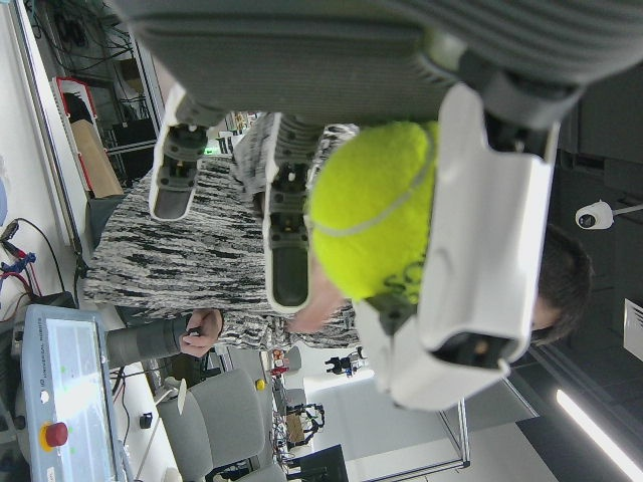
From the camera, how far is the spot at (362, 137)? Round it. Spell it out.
eleven centimetres
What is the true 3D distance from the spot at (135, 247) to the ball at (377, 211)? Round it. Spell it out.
eighty-five centimetres
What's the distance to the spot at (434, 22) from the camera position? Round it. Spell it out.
six centimetres
